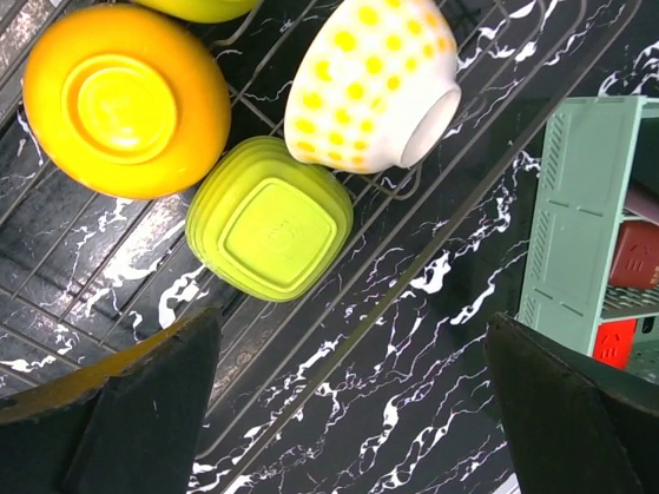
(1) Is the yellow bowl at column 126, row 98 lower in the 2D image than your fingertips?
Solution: no
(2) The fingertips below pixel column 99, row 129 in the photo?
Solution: yes
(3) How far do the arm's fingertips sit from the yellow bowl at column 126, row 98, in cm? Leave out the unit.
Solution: 17.0
